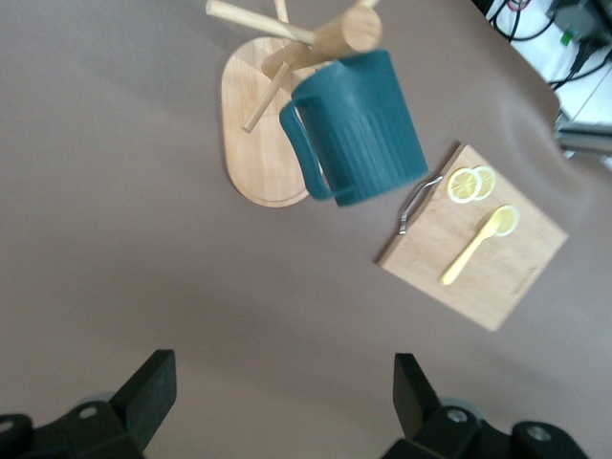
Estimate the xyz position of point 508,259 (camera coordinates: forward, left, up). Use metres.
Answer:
(0.695, -0.376, -0.049)

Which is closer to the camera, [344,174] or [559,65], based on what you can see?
[344,174]

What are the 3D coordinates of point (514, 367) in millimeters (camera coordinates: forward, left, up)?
(836, -469, -305)

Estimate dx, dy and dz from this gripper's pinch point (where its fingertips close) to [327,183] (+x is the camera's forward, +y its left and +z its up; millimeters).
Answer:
(104, -24, 99)

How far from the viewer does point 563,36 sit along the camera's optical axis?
59.1cm

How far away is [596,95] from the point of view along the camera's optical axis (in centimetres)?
64.7

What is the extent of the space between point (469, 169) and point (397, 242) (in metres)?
0.16

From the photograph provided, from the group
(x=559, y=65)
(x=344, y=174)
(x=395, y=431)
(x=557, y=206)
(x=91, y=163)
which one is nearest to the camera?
(x=344, y=174)

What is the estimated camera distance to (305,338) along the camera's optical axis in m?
0.64

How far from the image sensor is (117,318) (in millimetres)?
527

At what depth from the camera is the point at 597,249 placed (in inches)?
30.88

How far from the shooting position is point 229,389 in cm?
62.5

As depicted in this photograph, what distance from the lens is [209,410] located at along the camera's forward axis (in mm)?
627

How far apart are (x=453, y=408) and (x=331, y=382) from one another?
2.033ft

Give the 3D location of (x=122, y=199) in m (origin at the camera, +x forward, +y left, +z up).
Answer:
(0.478, 0.241, 0.044)

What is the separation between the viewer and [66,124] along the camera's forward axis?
1.418 ft

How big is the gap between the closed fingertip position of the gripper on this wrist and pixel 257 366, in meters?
0.50

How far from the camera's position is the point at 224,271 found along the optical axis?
55.2cm

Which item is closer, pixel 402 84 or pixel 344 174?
pixel 344 174

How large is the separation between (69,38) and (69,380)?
0.46 meters

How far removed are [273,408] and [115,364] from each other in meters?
0.28

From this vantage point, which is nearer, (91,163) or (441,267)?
(91,163)

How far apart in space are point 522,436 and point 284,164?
454mm

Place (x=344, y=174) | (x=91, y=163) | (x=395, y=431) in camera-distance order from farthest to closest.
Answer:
(x=395, y=431) > (x=91, y=163) > (x=344, y=174)

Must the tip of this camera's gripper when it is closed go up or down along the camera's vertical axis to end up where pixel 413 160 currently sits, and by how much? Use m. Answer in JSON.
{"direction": "up", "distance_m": 0.112}

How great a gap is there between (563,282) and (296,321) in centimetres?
59.4

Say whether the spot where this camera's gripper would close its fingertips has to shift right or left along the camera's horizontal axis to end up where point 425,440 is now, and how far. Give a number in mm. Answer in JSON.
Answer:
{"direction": "right", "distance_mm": 40}
